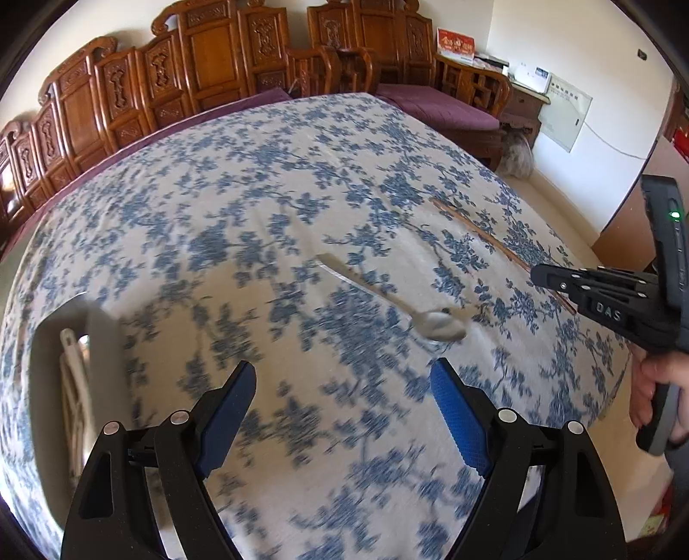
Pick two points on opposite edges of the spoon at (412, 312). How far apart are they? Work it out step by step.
Physical size ≈ 12.7 cm
Endpoints: (330, 272), (463, 337)
Apparent size = sqrt((463 - 330)^2 + (337 - 272)^2) = 148 px
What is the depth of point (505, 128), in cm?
107.5
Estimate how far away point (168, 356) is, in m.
0.183
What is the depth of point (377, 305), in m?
0.216
